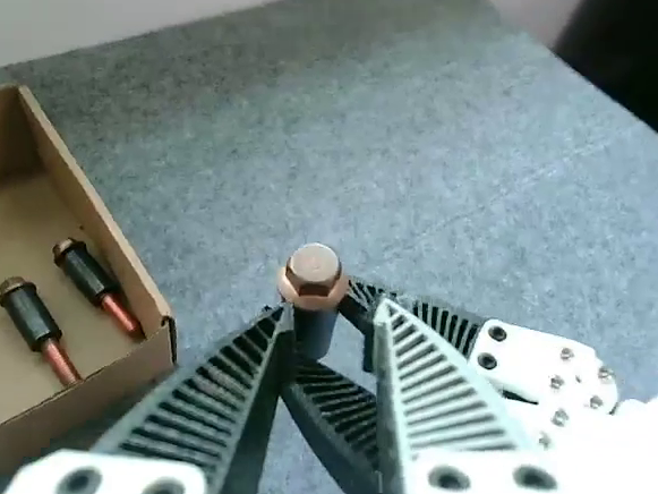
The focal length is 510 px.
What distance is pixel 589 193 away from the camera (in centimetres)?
46.8

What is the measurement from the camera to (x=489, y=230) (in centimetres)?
42.1

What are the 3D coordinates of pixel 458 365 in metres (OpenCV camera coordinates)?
(0.025, 0.023, 0.101)

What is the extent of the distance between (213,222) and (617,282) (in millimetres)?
321

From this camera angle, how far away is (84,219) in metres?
0.312

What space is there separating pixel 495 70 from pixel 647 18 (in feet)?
2.357

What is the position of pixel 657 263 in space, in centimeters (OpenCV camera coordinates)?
(27.5, 1.4, 43.4)

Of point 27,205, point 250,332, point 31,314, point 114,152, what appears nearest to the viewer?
point 250,332

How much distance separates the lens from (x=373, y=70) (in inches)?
19.54

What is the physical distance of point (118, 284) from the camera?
0.304m

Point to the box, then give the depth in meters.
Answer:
(27,422), 0.230 meters

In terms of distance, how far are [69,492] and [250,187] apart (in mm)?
322

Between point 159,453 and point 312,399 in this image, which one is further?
point 312,399

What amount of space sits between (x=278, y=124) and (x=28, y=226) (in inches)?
7.93

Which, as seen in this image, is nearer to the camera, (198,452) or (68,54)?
(198,452)

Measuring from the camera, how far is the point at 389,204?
41.0 centimetres

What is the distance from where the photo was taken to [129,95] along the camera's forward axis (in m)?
0.403

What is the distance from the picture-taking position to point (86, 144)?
0.369 metres
